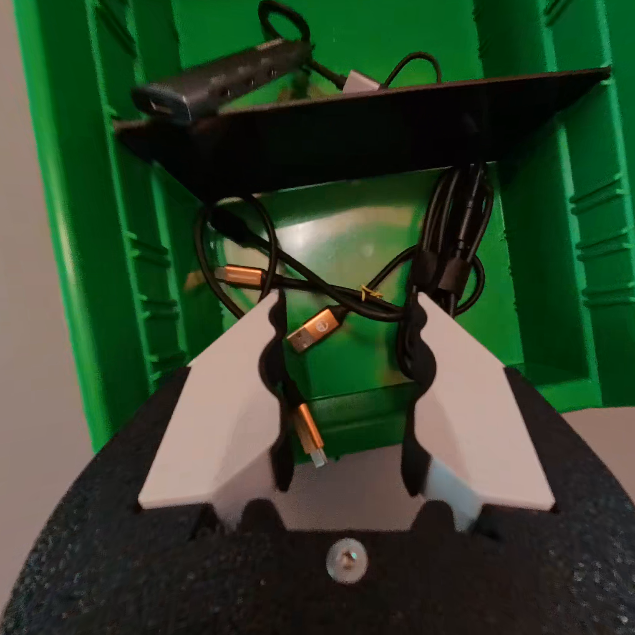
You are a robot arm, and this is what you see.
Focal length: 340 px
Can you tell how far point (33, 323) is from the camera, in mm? 210 mm
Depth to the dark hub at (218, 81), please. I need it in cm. 13.0 cm
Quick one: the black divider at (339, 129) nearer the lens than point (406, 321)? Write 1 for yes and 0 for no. 1
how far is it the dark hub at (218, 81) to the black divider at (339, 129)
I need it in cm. 5.0 cm
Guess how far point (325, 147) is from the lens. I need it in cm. 16.5 cm
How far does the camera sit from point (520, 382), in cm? 8.3 cm
